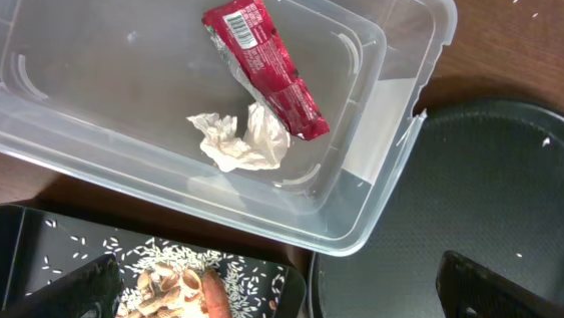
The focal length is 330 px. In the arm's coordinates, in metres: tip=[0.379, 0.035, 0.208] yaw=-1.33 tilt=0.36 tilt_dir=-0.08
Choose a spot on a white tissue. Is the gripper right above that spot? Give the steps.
White tissue: pixel (253, 153)
Going straight down, the gripper lands at: (255, 170)
Offset right in the picture ~ -0.001 m
Offset up in the picture ~ 0.014 m
Picture right, in the arm's axes = (cos(yaw), sin(yaw)) = (cos(-1.33), sin(-1.33)) = (0.238, -0.971)
Picture up, in the arm's axes = (-sin(yaw), cos(yaw)) = (0.971, 0.238)
Move = offset right * picture right + offset up * picture up = -0.001 * (0.238, -0.971) + 0.014 * (0.971, 0.238) = (0.013, 0.004) m
New position = tip + move = (0.379, 0.035) + (0.013, 0.004) = (0.392, 0.039) m
Length of the move = sqrt(0.013**2 + 0.004**2) = 0.014 m
Lined up (within 0.02 m)? 0.014 < 0.02, so yes
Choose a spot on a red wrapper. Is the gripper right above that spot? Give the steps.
Red wrapper: pixel (239, 25)
Going straight down, the gripper lands at: (255, 170)
Offset right in the picture ~ -0.013 m
Offset up in the picture ~ 0.120 m
Picture right, in the arm's axes = (cos(yaw), sin(yaw)) = (cos(-1.33), sin(-1.33)) = (0.238, -0.971)
Picture up, in the arm's axes = (-sin(yaw), cos(yaw)) = (0.971, 0.238)
Move = offset right * picture right + offset up * picture up = -0.013 * (0.238, -0.971) + 0.120 * (0.971, 0.238) = (0.113, 0.041) m
New position = tip + move = (0.379, 0.035) + (0.113, 0.041) = (0.492, 0.076) m
Length of the move = sqrt(0.113**2 + 0.041**2) = 0.120 m
Lined up (within 0.02 m)? 0.120 >= 0.02, so no
